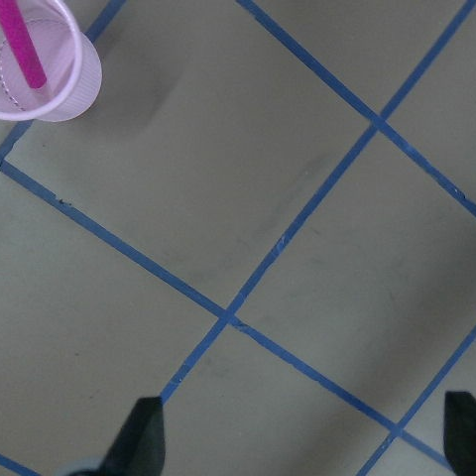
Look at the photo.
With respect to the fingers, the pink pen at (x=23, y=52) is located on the left.
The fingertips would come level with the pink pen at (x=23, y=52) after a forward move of 5.5in.
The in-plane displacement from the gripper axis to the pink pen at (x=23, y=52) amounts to 6.5in to the left and 6.4in up.
